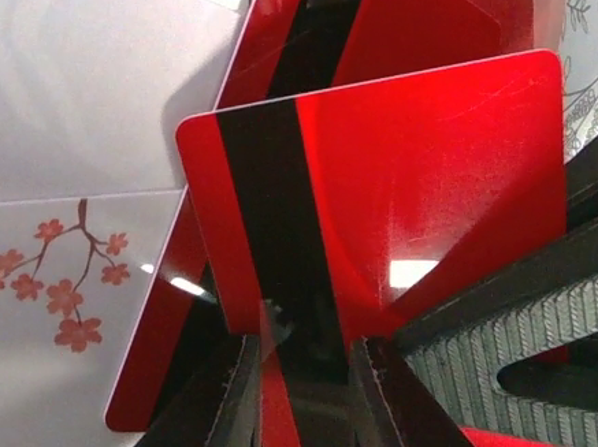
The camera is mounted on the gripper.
How far does the arm still need to advance before the fingertips are even with the red card seen at [359, 18]? Measure in millimetres. Roughly is fine. Approx. 26 mm.
sideways and vertical correction to aim the gripper at the red card seen at [359, 18]? Measure in millimetres. Roughly is fine. 8 mm right / 50 mm up.
